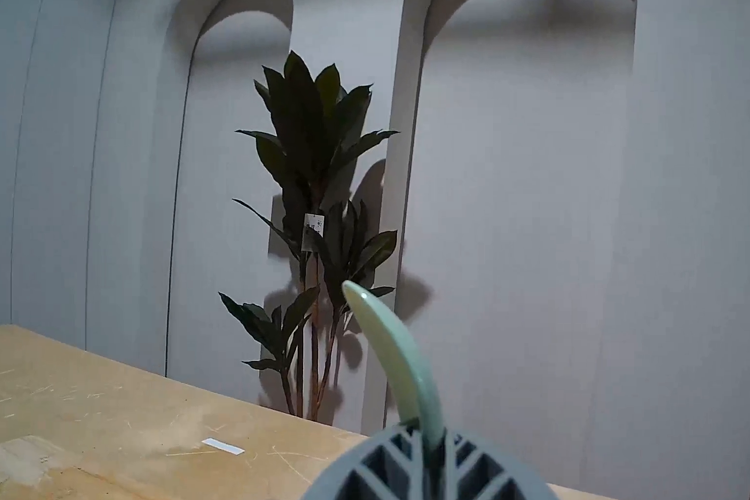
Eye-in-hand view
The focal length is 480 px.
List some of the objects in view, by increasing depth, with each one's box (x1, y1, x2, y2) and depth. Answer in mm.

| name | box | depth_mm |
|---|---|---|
| tall green potted plant | [219, 52, 397, 420] | 1496 |
| small green plant | [219, 289, 317, 413] | 1600 |

